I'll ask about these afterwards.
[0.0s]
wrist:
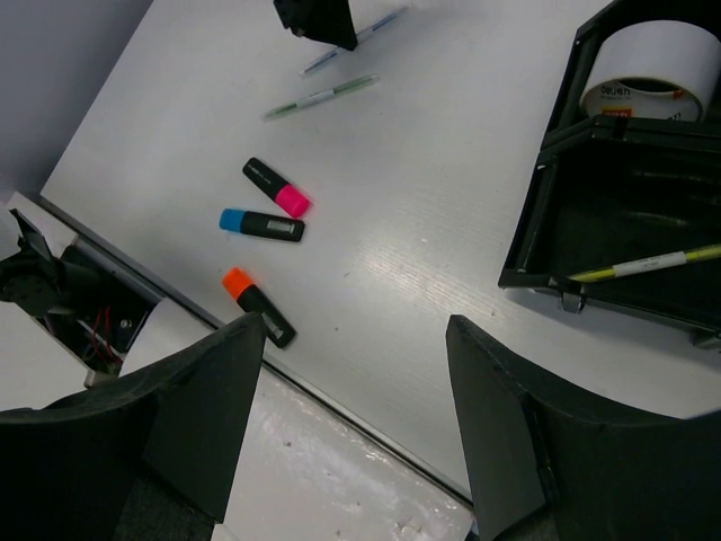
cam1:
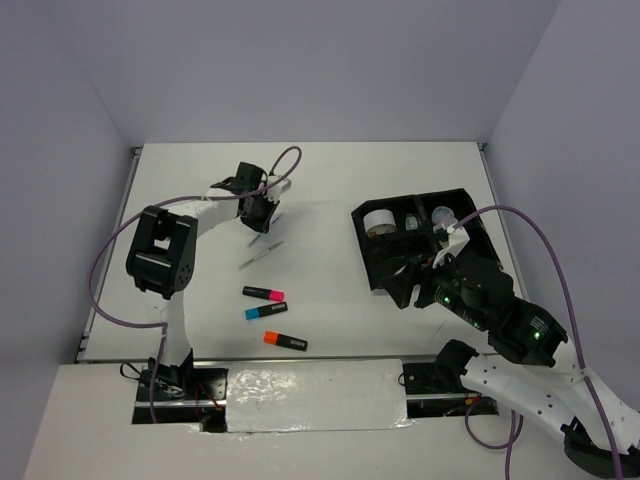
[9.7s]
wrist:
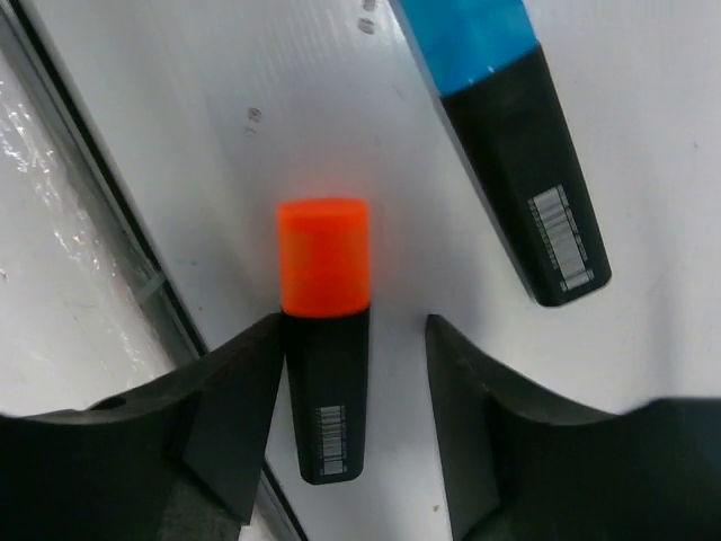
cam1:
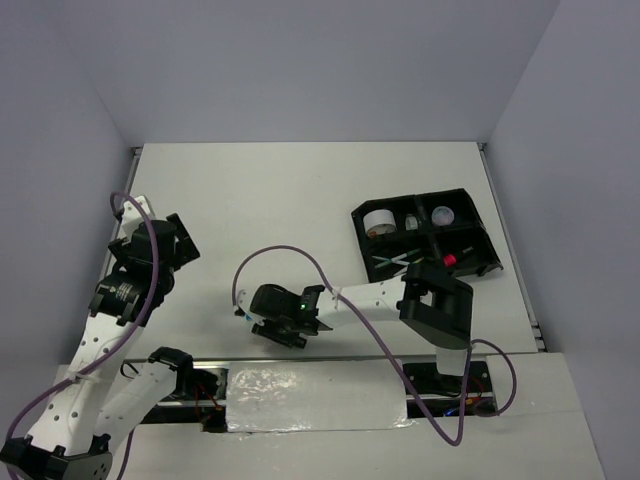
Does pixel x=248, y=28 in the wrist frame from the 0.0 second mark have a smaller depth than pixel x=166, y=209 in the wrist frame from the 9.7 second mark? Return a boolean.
false
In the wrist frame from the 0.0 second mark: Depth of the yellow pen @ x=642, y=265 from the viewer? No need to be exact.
33 cm
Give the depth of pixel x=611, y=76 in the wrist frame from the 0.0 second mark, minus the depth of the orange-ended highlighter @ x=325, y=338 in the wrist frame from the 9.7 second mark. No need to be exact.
18 cm
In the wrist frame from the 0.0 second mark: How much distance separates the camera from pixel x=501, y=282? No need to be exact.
35 cm
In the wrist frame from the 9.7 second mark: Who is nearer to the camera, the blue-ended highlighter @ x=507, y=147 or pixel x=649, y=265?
the blue-ended highlighter @ x=507, y=147
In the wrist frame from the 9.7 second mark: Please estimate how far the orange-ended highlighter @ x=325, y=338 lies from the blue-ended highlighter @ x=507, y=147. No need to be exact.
8 cm
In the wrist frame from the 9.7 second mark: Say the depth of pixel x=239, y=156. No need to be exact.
13 cm
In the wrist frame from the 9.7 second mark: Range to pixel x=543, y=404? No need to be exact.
8 cm
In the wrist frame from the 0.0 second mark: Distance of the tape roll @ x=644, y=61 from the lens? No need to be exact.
30 cm
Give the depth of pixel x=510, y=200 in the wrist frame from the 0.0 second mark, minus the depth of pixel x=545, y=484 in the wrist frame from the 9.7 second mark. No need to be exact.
34 cm
